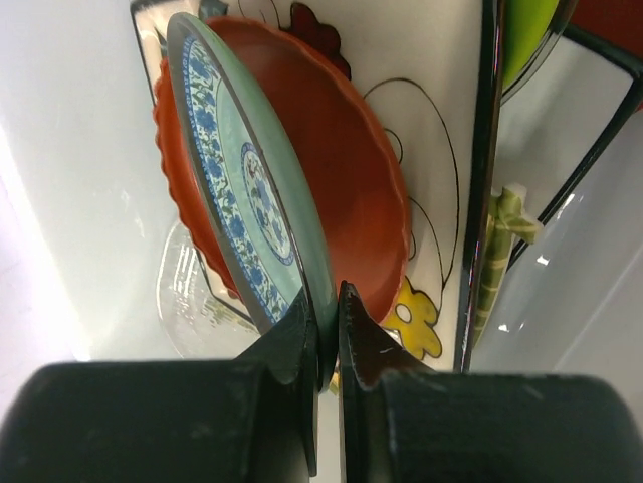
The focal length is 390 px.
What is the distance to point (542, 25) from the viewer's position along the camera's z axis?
0.102m

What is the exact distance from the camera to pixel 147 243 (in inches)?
11.68

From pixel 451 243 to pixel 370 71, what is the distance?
71mm

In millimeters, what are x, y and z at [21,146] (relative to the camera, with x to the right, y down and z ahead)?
(-163, -51, 208)

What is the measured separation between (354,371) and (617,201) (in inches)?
5.72

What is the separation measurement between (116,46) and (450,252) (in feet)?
0.704

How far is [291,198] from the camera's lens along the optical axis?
4.25 inches

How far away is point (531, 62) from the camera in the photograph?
112 mm

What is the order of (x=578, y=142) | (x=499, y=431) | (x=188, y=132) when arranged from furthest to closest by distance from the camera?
1. (x=188, y=132)
2. (x=578, y=142)
3. (x=499, y=431)

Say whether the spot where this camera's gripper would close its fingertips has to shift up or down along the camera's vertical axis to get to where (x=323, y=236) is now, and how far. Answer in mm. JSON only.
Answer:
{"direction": "up", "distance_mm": 21}

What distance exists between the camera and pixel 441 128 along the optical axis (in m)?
0.134

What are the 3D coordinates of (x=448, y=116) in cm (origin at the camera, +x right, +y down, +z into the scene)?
(4.0, -4.2, 13.0)

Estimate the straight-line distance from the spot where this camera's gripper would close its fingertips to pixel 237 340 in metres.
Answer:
0.219

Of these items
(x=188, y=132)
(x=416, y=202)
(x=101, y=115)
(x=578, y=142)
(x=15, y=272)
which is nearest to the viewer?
(x=578, y=142)

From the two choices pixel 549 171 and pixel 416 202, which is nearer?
pixel 549 171

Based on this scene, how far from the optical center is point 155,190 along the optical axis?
28.1cm

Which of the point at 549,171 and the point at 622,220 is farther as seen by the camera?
the point at 622,220

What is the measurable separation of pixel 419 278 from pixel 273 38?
11.7 cm

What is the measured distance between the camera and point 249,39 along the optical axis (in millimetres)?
161

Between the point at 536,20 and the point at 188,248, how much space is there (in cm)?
29.0

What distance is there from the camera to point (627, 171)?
146mm

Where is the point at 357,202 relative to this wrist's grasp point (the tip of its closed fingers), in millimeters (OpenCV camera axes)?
(12, -36, 21)

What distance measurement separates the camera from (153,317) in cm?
33.6

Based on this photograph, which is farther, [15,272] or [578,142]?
[15,272]

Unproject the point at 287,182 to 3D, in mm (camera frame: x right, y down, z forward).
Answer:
(-11, -16, 108)

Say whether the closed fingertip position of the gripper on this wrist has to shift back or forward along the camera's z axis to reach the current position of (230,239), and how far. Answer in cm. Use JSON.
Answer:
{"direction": "forward", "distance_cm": 5.5}

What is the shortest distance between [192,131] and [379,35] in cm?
9.9
